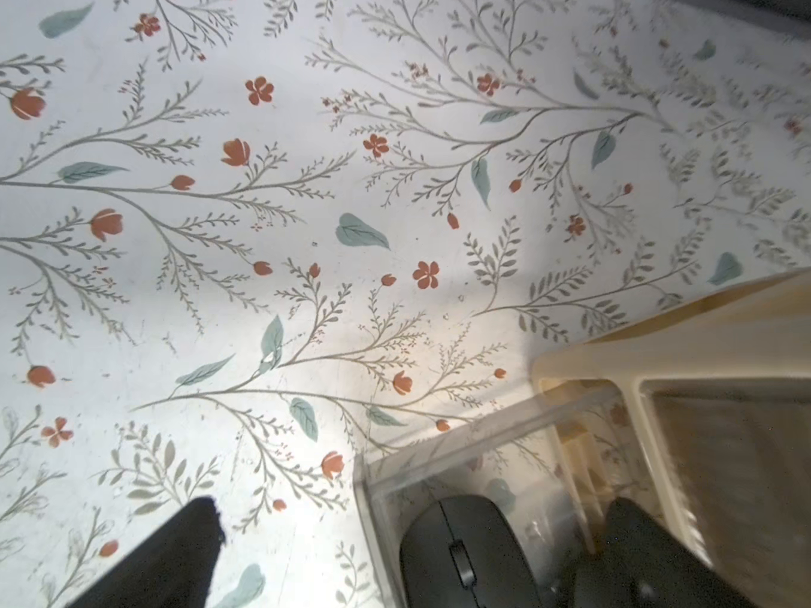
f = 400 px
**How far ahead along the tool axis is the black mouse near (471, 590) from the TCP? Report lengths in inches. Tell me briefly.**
1.5 inches more.

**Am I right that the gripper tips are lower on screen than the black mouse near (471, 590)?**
No.

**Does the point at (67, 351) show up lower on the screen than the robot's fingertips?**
No.

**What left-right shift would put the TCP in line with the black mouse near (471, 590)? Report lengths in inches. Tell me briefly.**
1.1 inches right, more or less.

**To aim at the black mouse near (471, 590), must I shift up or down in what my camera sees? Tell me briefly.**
Down.

